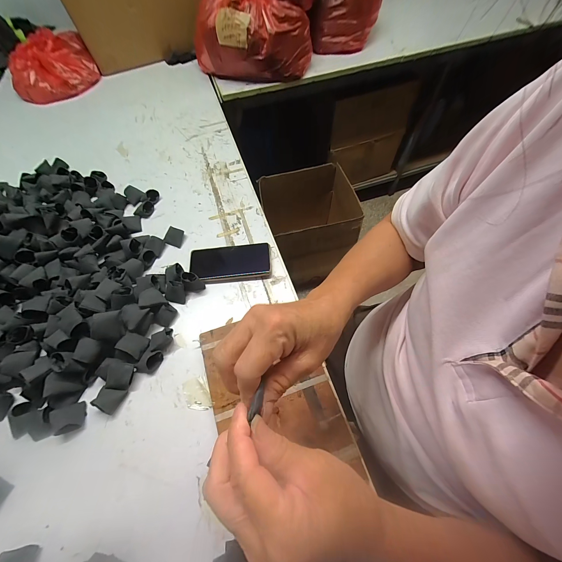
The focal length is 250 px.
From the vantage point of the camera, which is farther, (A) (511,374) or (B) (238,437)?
(A) (511,374)

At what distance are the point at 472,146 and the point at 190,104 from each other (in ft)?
2.60

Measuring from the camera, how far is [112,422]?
38.1 centimetres

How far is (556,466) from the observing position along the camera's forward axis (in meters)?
0.16

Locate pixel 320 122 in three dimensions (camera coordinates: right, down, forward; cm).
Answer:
(17.1, -68.4, 107.9)

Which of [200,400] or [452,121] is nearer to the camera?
[200,400]

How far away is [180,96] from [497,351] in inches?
37.22

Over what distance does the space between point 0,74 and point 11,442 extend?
4.202ft

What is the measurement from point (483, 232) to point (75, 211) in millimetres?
714

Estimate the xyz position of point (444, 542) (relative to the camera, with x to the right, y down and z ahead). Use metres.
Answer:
(0.115, 0.184, 0.176)

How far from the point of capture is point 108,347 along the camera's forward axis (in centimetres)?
41.2

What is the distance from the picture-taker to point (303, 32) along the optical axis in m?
0.71

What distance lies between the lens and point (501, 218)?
7.42 inches

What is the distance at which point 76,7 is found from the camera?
777 mm

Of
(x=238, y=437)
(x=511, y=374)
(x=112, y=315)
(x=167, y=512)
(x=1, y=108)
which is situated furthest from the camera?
(x=1, y=108)

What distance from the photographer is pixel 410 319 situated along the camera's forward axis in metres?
0.29

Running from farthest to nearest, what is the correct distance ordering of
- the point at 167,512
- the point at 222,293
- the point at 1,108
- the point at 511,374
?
1. the point at 1,108
2. the point at 222,293
3. the point at 167,512
4. the point at 511,374

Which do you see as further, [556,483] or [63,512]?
[63,512]

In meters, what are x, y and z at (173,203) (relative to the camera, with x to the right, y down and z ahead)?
(-0.255, -0.184, 0.596)

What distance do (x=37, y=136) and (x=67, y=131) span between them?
0.303 feet

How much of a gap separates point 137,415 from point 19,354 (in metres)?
0.22

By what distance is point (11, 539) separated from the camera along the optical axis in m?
0.32

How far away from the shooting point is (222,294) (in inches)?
18.88
